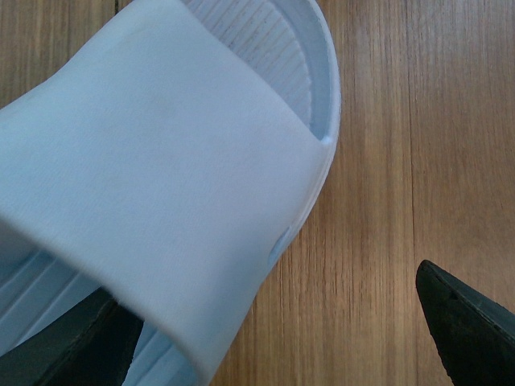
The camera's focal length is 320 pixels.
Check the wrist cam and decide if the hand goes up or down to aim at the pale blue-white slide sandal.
up
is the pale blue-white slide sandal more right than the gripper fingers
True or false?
False
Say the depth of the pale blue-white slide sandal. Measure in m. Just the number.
0.079
